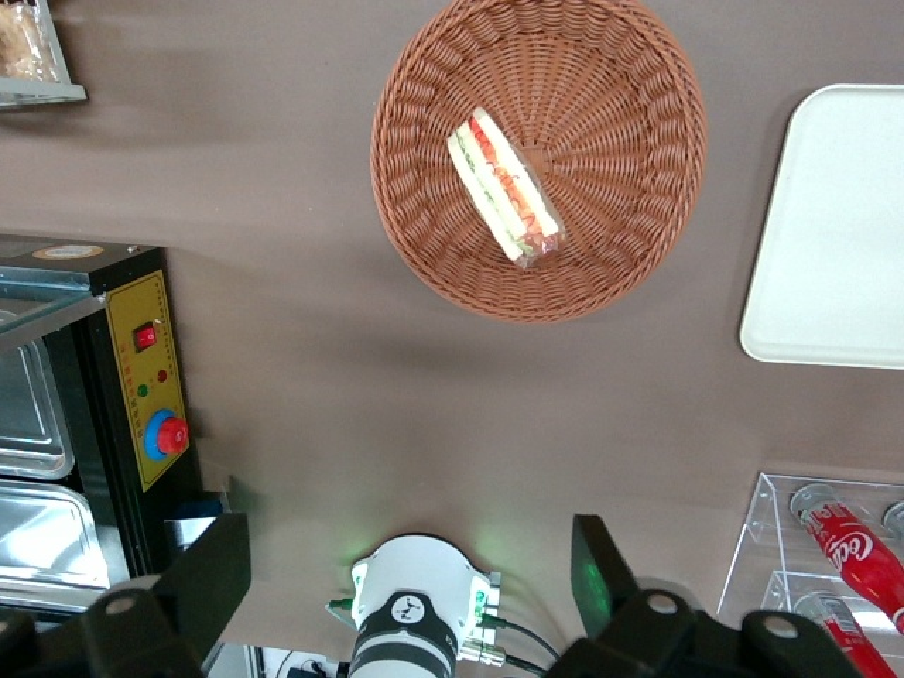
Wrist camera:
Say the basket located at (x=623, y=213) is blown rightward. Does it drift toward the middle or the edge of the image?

the edge

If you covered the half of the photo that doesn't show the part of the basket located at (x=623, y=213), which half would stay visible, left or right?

right

